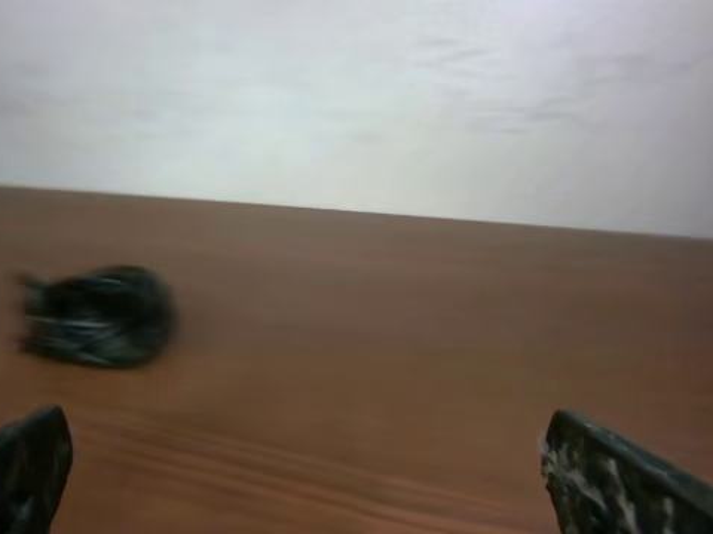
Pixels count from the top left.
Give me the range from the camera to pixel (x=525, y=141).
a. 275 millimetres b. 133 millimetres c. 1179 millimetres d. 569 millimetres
d
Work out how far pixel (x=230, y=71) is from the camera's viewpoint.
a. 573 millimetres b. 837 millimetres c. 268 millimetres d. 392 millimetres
a
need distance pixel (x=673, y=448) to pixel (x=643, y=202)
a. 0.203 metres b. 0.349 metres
b
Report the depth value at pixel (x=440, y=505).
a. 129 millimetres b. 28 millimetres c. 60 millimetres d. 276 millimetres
d
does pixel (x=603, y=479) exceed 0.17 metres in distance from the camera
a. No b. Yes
a
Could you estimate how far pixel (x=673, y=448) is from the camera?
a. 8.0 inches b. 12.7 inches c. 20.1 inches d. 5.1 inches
b
